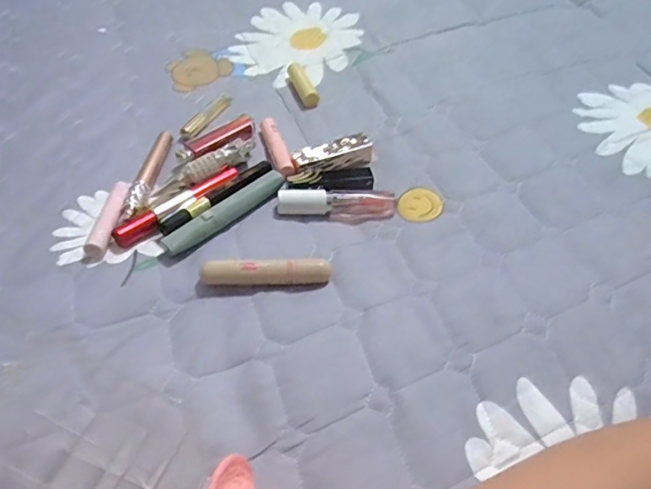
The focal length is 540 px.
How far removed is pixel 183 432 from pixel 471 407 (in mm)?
194

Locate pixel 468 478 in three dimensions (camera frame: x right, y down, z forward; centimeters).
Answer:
(9.0, 14.7, 34.1)

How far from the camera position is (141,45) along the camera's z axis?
677 mm

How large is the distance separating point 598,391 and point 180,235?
0.334 metres

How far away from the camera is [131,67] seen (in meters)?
0.646

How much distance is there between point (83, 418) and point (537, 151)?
1.559 ft

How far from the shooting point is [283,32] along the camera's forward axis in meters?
0.716

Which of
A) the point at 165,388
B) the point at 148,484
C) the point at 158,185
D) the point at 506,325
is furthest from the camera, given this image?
the point at 158,185

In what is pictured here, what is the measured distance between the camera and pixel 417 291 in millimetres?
433

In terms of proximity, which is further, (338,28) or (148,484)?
(338,28)

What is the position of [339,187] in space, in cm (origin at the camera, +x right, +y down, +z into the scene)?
(1.3, -5.2, 49.5)

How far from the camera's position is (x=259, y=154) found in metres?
0.545

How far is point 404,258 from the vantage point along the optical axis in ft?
1.509

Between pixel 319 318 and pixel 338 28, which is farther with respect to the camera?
pixel 338 28

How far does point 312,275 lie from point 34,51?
496 mm

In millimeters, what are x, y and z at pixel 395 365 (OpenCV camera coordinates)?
(50, 86, 386)

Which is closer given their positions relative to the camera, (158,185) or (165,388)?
(165,388)

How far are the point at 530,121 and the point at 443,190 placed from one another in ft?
0.518

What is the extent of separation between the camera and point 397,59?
0.676m

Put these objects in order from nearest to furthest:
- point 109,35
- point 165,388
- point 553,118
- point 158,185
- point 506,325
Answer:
point 165,388, point 506,325, point 158,185, point 553,118, point 109,35

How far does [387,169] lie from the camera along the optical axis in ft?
1.783

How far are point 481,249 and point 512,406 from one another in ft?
0.461

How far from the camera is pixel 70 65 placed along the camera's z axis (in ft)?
2.118
